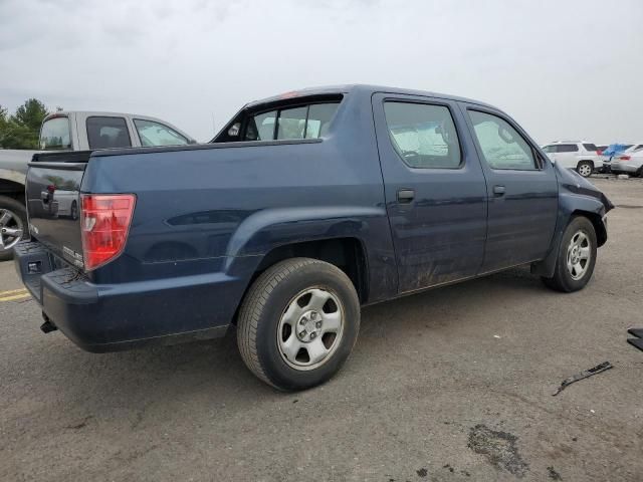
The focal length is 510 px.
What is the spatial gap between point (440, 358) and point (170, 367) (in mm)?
1740

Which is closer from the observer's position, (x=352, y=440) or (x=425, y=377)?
(x=352, y=440)

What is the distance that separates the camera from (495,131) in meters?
4.09

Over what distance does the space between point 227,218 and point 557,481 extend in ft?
6.04

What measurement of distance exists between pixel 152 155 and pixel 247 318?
934mm

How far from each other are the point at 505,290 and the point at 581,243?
796 millimetres

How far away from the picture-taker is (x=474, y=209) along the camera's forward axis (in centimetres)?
358

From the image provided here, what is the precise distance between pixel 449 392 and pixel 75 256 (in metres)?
2.10

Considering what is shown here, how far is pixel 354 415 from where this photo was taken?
262 cm

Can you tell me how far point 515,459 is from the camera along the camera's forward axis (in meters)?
2.24

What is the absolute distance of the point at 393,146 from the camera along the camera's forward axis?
316cm

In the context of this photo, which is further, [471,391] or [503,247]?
[503,247]

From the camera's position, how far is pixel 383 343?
140 inches

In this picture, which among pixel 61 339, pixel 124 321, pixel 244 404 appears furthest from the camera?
pixel 61 339

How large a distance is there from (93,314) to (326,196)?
1292 millimetres

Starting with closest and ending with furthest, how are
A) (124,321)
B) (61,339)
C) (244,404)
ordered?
(124,321) < (244,404) < (61,339)

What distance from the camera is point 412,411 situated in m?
2.65

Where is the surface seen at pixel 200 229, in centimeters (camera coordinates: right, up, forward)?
(-57, 5, 240)

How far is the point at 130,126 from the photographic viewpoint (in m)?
6.94

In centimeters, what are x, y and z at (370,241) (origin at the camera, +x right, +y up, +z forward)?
(29, 0, 298)

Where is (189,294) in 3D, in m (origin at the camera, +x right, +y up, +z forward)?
(-0.63, -0.26, 2.42)

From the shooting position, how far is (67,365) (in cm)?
328

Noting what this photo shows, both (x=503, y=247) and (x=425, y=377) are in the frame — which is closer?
(x=425, y=377)
